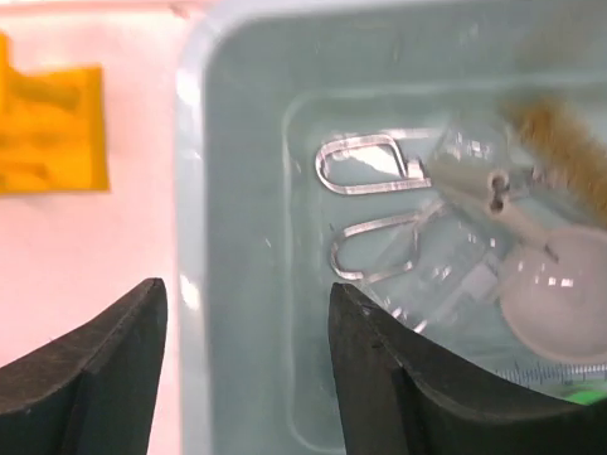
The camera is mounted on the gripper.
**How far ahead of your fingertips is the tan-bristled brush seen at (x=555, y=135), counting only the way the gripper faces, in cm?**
13.2

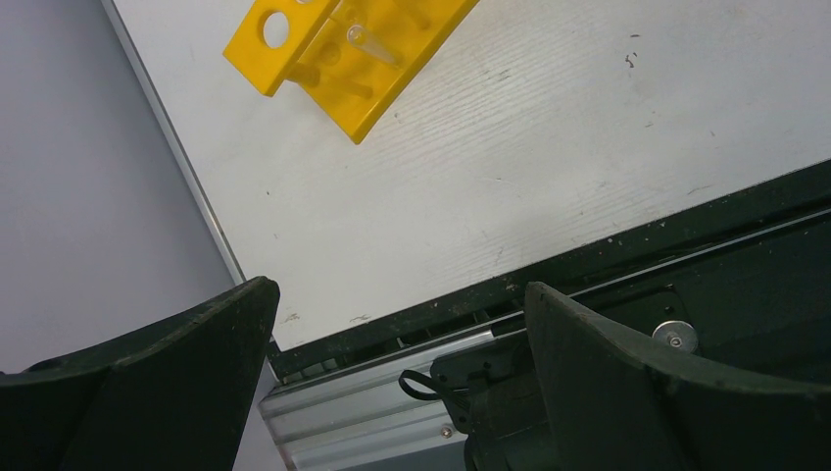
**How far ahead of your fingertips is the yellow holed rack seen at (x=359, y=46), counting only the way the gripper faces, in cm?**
16.3

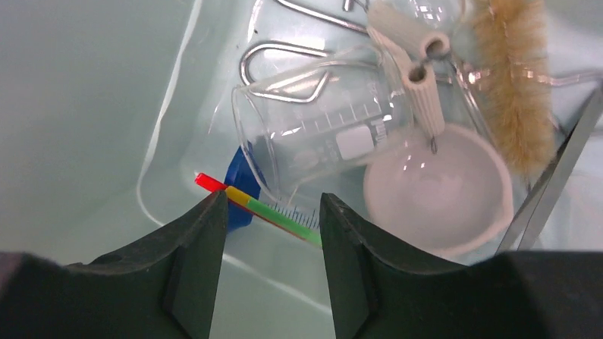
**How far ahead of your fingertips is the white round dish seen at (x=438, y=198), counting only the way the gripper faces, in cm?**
1.9

